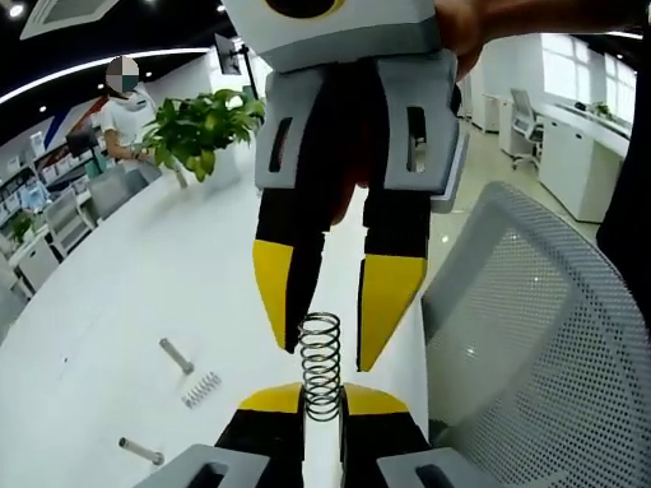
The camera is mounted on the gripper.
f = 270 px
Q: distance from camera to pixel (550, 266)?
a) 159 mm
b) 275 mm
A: a)
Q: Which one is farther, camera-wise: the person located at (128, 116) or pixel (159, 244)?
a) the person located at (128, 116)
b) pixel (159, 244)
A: a)
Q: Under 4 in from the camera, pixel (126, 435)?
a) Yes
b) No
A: b)
